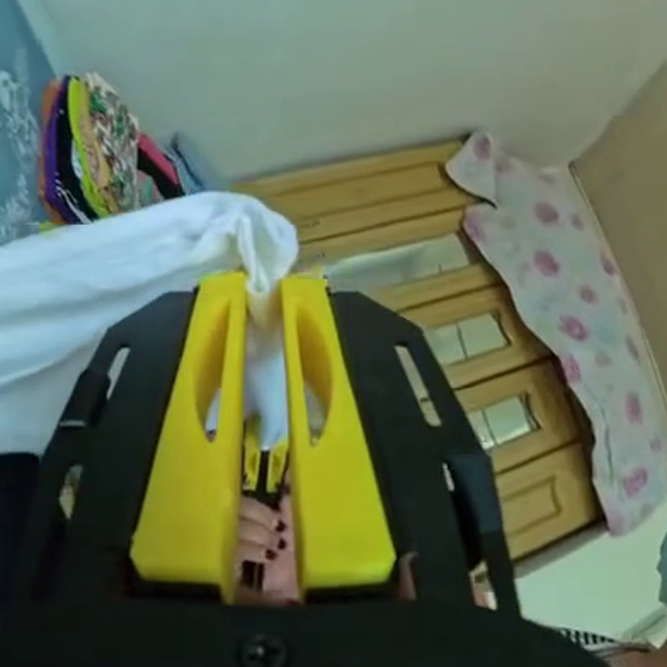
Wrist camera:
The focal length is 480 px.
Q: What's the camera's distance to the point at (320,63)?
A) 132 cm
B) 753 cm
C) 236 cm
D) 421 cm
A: C) 236 cm
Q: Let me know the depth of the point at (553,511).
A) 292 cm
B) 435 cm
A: A) 292 cm
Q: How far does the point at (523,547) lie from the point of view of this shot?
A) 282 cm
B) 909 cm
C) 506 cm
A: A) 282 cm
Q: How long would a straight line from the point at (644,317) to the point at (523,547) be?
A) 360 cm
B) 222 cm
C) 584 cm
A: B) 222 cm
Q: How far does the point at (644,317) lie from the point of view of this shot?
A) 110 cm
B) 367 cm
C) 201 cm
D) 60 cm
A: B) 367 cm
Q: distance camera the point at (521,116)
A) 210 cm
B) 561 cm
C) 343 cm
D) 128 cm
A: C) 343 cm
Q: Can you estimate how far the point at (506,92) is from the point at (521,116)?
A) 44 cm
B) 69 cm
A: A) 44 cm
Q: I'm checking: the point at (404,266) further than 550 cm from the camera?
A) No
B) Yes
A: A) No
